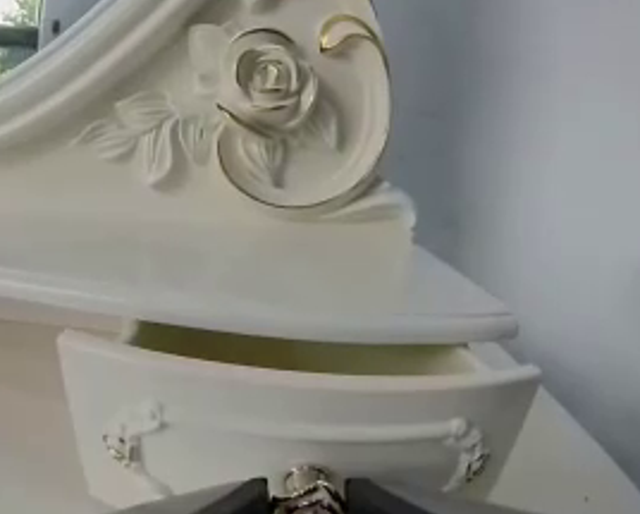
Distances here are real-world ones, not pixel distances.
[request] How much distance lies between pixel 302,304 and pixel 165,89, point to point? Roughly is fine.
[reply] 18cm
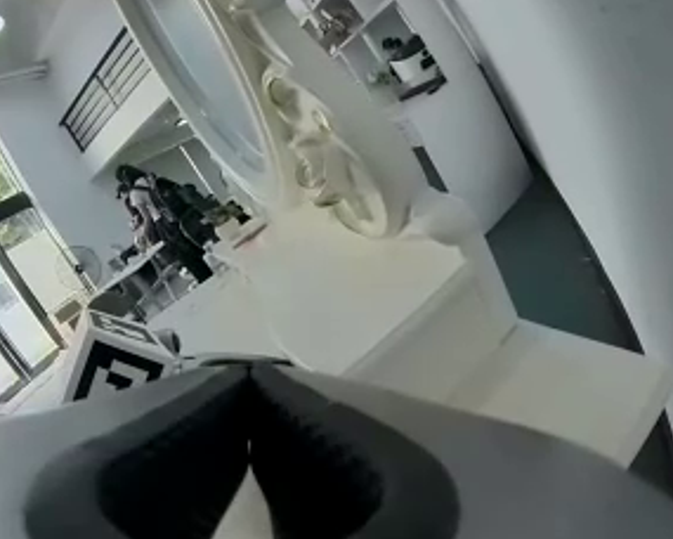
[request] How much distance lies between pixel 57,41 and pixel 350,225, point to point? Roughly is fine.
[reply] 675cm
